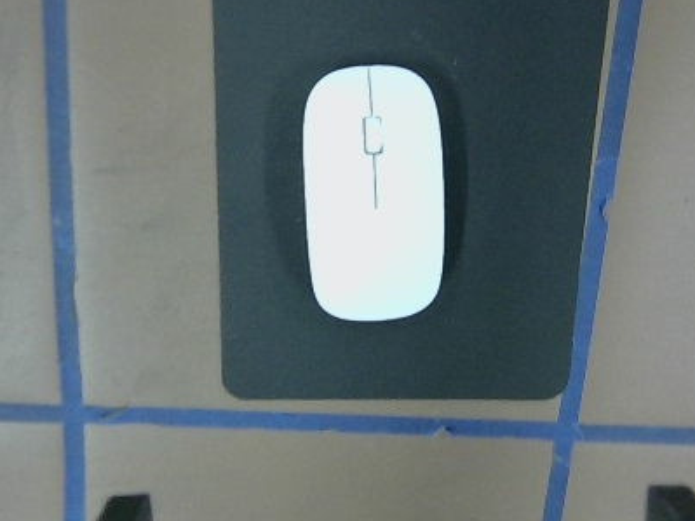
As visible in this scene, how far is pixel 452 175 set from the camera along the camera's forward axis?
35.8 cm

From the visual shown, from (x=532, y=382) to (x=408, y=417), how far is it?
0.062 metres

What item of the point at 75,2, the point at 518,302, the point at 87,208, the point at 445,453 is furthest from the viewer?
the point at 445,453

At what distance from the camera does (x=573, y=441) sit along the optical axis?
1.334 ft

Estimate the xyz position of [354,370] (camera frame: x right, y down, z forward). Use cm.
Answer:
(0.3, 5.2, 38.7)

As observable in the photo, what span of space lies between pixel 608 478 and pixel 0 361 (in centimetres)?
30.0

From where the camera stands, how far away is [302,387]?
388 millimetres

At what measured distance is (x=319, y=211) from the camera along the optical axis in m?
0.335

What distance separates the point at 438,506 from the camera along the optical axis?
41.5 cm

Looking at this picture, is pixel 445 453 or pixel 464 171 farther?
pixel 445 453

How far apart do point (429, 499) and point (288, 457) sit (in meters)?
0.075

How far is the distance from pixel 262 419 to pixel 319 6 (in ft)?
0.636

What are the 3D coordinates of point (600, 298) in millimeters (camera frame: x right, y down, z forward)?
(118, 18, 382)

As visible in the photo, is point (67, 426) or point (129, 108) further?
point (67, 426)

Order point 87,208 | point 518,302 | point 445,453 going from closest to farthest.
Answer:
point 87,208
point 518,302
point 445,453

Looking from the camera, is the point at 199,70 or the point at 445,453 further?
the point at 445,453

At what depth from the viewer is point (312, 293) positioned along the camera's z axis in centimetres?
37.3

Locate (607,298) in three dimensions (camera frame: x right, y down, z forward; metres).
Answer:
(0.121, 0.018, 0.382)

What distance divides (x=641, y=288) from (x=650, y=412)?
0.066m

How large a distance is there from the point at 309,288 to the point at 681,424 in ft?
0.648

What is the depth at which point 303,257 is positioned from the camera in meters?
0.367

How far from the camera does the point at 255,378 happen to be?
1.264ft

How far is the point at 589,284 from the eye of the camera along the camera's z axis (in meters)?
0.379
